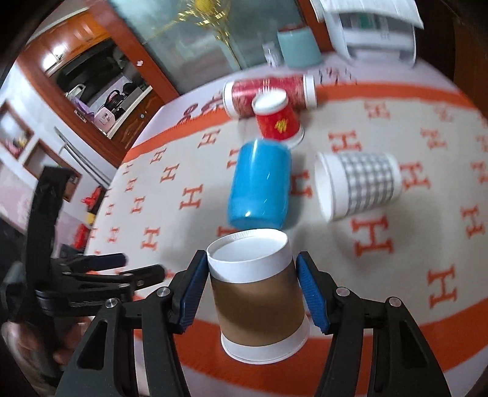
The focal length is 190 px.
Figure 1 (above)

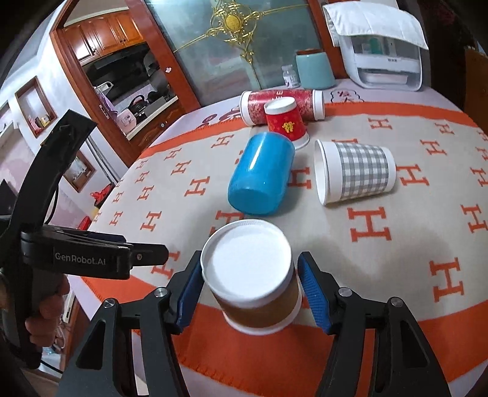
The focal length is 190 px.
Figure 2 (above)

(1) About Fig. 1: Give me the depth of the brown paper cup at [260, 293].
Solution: The brown paper cup at [260, 293] sits about 4 in away.
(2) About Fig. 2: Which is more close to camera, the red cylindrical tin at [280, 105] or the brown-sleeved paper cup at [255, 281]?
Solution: That's the brown-sleeved paper cup.
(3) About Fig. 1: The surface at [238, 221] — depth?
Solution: About 8 in.
